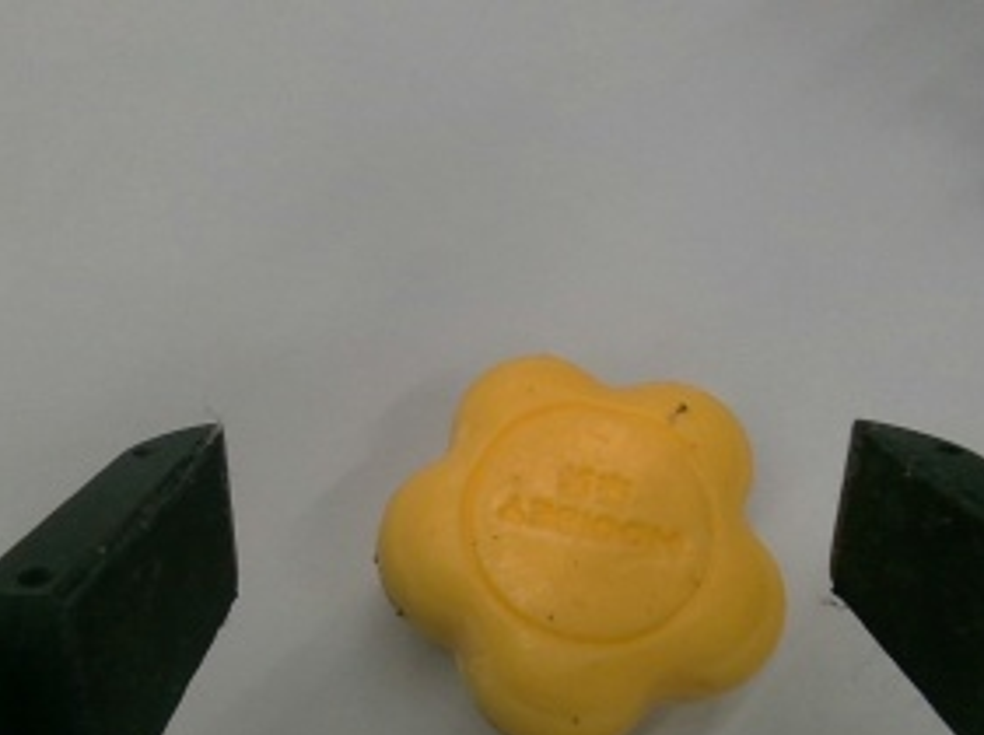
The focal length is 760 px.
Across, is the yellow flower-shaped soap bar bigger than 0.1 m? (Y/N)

N

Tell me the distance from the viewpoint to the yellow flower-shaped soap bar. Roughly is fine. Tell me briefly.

Somewhere near 0.11 m.

